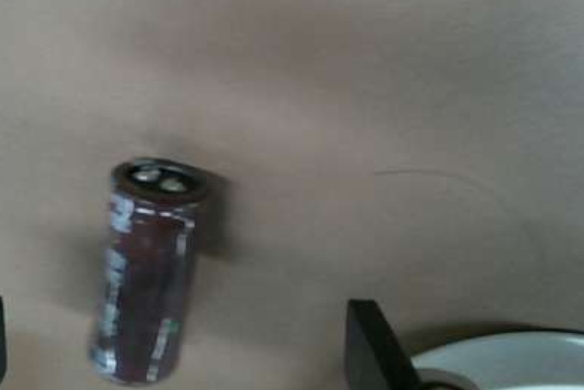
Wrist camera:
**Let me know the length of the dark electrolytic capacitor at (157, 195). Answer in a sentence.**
From one end to the other, the dark electrolytic capacitor at (157, 195) is roughly 6.7 cm.

